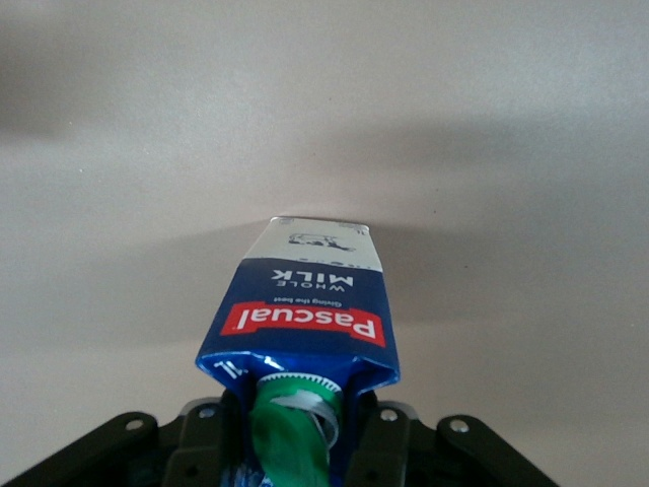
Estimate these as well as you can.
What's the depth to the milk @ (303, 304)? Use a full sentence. From where the picture was taken, the milk @ (303, 304) is about 14.7 cm away.
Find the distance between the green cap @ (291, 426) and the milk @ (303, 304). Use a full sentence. The real-world distance between the green cap @ (291, 426) and the milk @ (303, 304) is approximately 4.5 cm.
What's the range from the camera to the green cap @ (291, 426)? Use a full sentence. The green cap @ (291, 426) is at a depth of 11.4 cm.
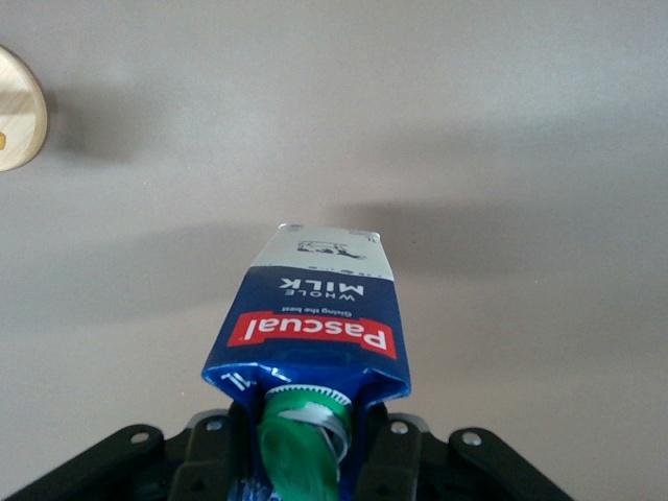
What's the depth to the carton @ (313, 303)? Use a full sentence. From where the picture was taken, the carton @ (313, 303) is about 15.4 cm away.
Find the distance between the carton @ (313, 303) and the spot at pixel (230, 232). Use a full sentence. The real-world distance between the carton @ (313, 303) and the spot at pixel (230, 232) is approximately 32.4 cm.
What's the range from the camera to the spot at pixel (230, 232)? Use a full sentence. The spot at pixel (230, 232) is at a depth of 45.6 cm.
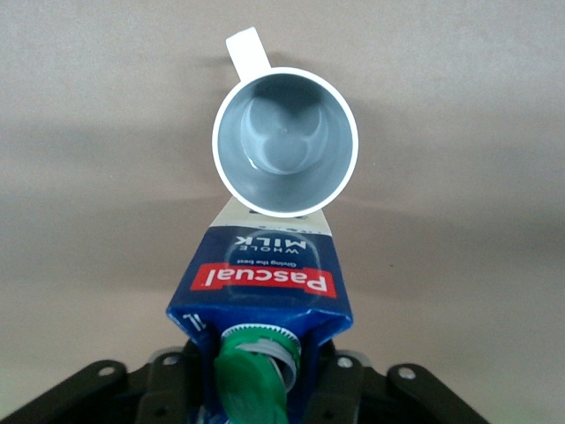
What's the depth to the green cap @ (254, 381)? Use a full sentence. From where the picture was taken, the green cap @ (254, 381) is about 11.2 cm away.
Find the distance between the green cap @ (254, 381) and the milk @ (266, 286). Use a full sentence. The real-world distance between the green cap @ (254, 381) and the milk @ (266, 286) is approximately 3.5 cm.
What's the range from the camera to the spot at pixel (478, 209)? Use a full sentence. The spot at pixel (478, 209) is at a depth of 30.2 cm.
